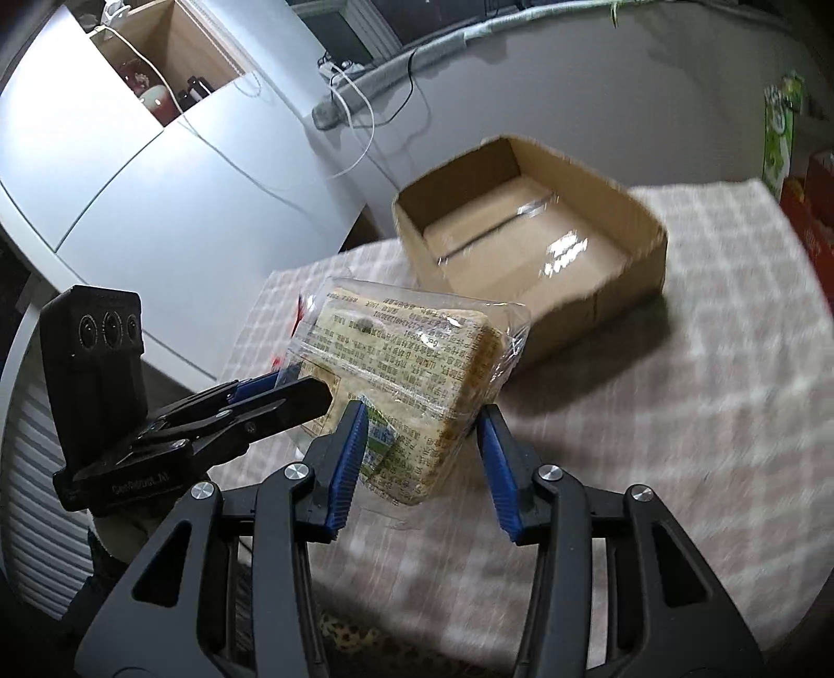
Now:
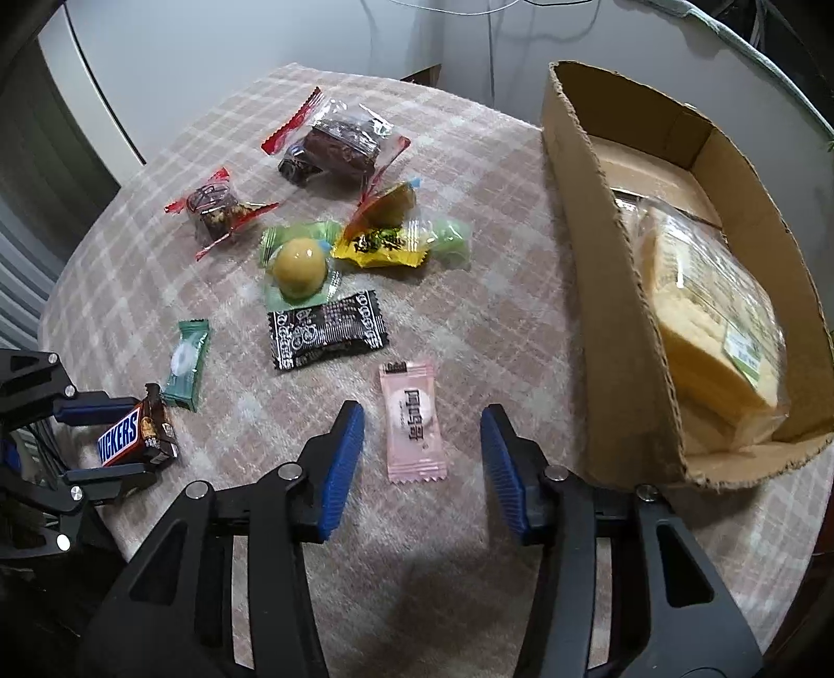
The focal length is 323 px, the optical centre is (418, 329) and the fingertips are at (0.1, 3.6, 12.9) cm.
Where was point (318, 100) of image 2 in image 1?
[304, 295]
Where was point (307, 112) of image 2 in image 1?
[303, 306]
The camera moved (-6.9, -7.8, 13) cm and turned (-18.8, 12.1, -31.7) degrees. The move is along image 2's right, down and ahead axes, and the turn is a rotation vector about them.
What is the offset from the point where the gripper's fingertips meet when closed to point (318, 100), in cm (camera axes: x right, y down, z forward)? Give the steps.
In image 1: (304, 295)
Lens distortion: too large to triangulate
Depth: about 14.7 cm
Right of the camera: about -5.9 cm
Down from the camera: about -13.4 cm
From the fingertips = (right, down, depth) - fingertips = (-5.9, -13.4, 14.7) - (0.1, 3.6, 12.9) = (-6.0, -17.0, 1.8) cm
Is that point where the fingertips would close? no
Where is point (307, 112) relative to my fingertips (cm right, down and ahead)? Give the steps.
In image 1: (303, 306)
Lens distortion: too large to triangulate
Depth: about 14.6 cm
Right of the camera: about -6.4 cm
Down from the camera: about -12.4 cm
From the fingertips = (right, down, depth) - fingertips = (-6.4, -12.4, 14.6) - (0.1, 3.6, 12.9) = (-6.5, -16.0, 1.7) cm
Is that point where the fingertips would close? no
